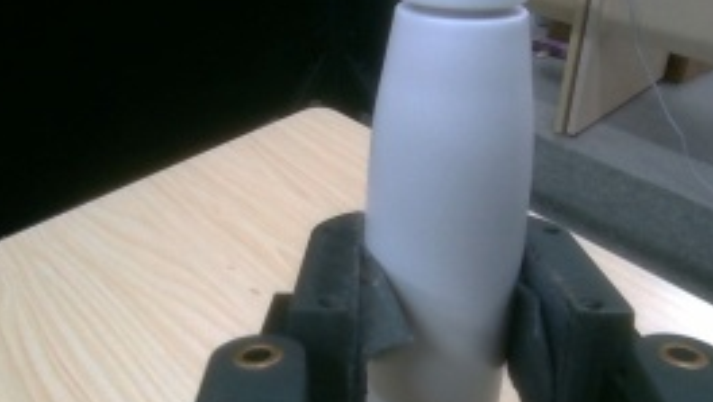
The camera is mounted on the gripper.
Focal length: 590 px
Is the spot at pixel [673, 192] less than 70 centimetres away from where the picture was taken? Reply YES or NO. NO.
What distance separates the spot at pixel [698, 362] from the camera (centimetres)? In this image, the depth of the spot at pixel [698, 362] is roughly 6.6 centimetres.
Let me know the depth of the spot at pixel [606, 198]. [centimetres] The spot at pixel [606, 198] has a depth from the camera of 182.4 centimetres.
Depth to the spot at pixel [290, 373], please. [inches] Relative to the camera, the spot at pixel [290, 373] sits at a depth of 2.6 inches.
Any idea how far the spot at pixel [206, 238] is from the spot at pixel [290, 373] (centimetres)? The actual distance between the spot at pixel [206, 238] and the spot at pixel [290, 373] is close to 40.8 centimetres.
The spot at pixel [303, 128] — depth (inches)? In this image, the depth of the spot at pixel [303, 128] is roughly 23.4 inches.
